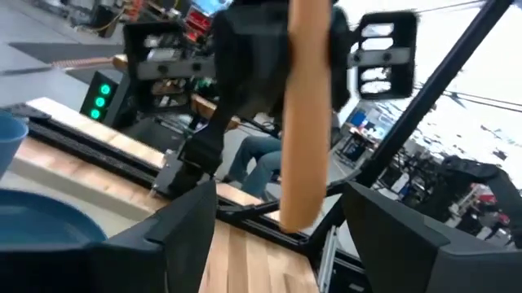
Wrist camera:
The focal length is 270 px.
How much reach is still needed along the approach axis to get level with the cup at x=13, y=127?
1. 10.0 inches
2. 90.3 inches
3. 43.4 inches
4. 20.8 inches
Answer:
1
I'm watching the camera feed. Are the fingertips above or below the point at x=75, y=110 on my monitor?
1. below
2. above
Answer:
1
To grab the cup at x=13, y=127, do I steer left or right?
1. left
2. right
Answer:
1
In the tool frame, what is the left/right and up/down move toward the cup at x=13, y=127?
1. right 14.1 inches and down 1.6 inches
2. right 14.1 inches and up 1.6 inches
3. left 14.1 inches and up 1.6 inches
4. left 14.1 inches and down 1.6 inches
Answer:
4
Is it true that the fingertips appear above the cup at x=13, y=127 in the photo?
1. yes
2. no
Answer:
2
